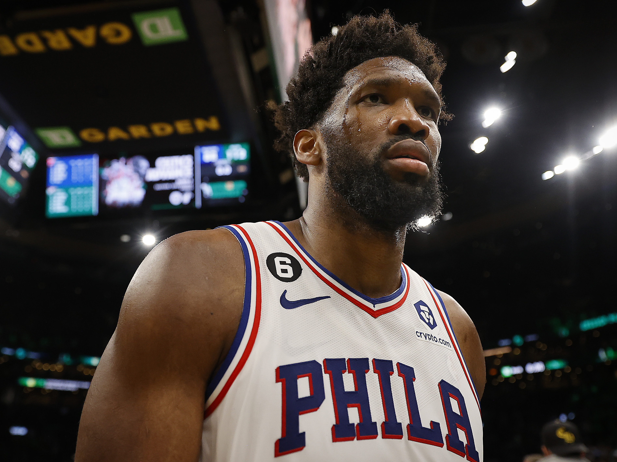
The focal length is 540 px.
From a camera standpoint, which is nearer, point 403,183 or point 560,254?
point 403,183

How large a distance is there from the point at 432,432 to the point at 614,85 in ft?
34.3

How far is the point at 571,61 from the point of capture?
866 centimetres

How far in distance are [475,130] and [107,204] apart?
6.36 m

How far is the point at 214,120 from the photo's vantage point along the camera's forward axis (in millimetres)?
6981

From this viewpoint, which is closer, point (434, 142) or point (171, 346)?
point (171, 346)

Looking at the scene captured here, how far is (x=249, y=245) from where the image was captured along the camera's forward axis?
1.49 metres

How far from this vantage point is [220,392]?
120cm

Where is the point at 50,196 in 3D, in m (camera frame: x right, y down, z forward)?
(-2.72, -0.37, 5.54)

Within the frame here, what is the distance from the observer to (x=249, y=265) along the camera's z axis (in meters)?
1.42

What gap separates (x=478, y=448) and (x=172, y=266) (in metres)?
0.99

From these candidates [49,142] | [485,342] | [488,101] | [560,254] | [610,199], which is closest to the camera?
[49,142]

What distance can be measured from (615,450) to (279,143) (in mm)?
18634

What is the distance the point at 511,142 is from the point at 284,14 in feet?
29.3

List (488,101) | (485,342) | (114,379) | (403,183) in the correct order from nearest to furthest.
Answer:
(114,379) < (403,183) < (488,101) < (485,342)

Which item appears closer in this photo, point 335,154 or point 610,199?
point 335,154

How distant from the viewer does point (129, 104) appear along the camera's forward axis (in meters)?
6.46

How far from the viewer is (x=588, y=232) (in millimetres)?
19637

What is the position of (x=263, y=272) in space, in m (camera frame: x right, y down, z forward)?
(-0.12, 0.11, 1.43)

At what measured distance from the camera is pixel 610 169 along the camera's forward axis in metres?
14.5

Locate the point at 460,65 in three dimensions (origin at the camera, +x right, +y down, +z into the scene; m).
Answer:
(2.16, -2.37, 7.86)

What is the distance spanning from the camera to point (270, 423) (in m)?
1.19

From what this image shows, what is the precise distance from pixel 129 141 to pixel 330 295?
6.17m
